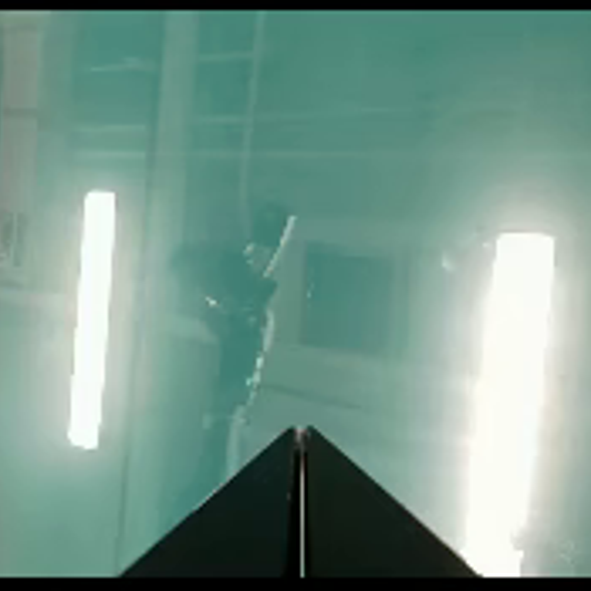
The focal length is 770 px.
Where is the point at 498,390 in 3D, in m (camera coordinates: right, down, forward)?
(0.097, 0.046, 0.375)

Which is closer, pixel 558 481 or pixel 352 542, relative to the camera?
pixel 352 542

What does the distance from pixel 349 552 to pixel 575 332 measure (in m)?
0.277

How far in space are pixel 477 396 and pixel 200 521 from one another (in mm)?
283

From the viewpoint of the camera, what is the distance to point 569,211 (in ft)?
1.187

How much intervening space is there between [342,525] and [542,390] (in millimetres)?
269

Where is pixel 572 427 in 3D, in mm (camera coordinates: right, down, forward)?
(126, 60, 356)

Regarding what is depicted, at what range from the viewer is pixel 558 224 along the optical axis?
36.4 centimetres

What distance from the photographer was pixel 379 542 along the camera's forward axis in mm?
111

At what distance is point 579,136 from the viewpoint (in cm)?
36.1

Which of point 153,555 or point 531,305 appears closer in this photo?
point 153,555

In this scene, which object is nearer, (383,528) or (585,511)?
(383,528)

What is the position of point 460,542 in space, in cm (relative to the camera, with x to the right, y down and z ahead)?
(8.2, 12.2, 38.3)

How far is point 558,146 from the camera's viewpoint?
0.366 metres

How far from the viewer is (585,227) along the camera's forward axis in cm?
35.8

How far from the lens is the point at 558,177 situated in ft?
1.198

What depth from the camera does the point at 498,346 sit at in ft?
1.235

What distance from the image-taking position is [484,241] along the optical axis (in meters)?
0.383

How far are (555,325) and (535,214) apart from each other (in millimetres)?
53

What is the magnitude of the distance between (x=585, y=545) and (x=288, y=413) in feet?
0.546
